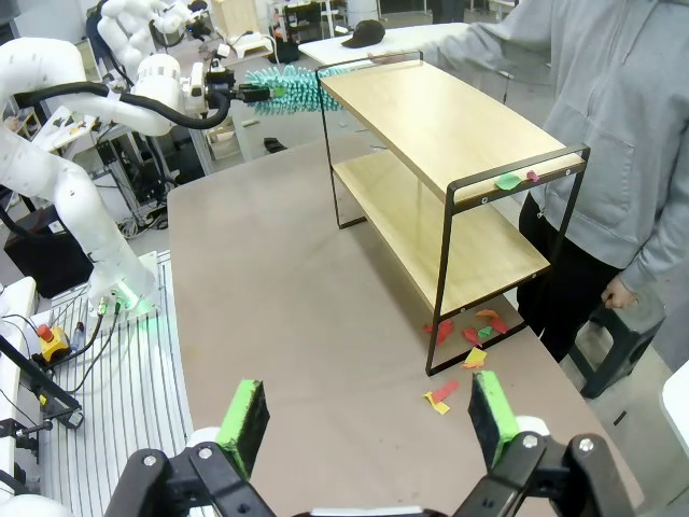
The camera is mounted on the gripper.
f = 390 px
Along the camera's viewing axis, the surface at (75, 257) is 202 cm out.
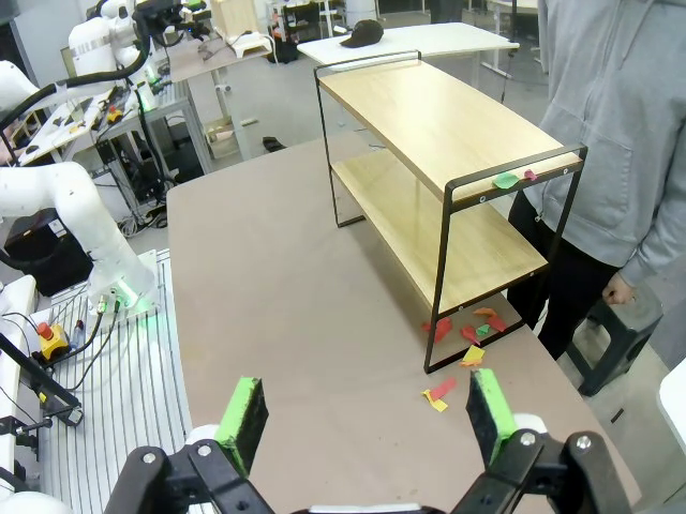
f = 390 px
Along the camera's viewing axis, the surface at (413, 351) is 61 cm out.
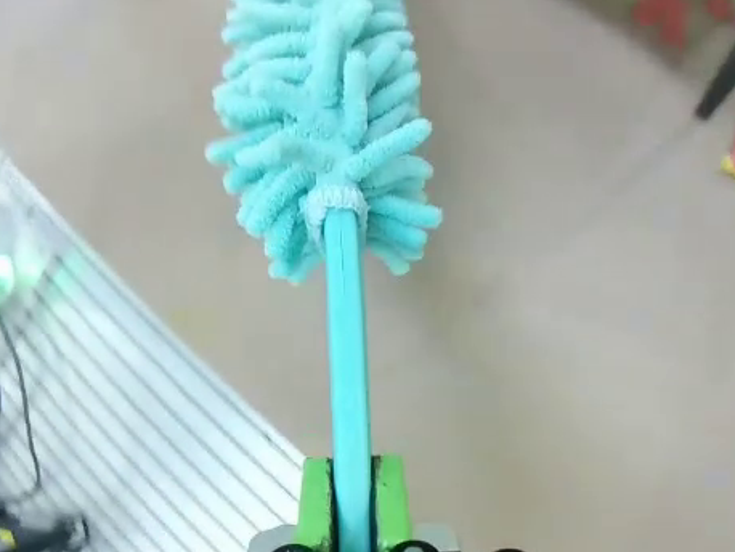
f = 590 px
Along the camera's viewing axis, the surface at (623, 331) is 36 cm out.
